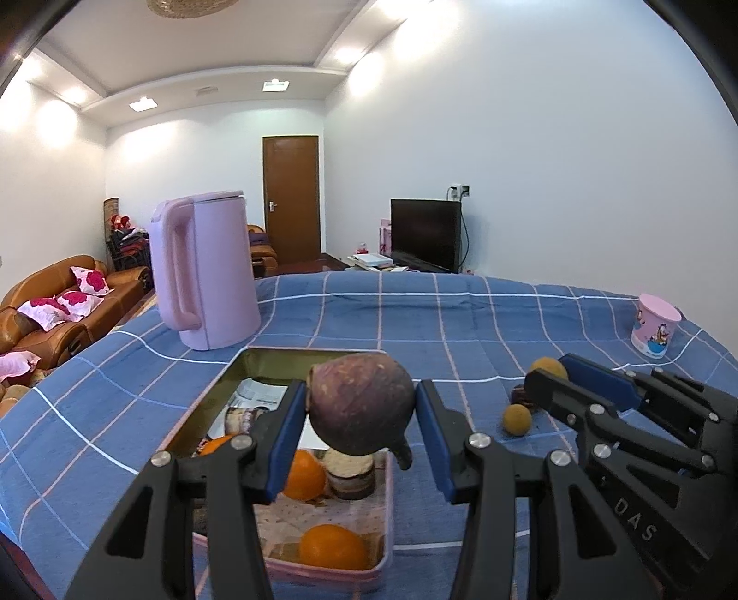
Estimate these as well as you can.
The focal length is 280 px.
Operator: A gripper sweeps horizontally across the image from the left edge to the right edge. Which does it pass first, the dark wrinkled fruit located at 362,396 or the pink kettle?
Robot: The pink kettle.
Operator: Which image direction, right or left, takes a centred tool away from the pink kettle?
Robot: Right.
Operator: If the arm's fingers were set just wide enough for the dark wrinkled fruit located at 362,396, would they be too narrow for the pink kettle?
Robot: Yes.
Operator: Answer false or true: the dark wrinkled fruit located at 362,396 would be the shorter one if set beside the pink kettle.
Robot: True.
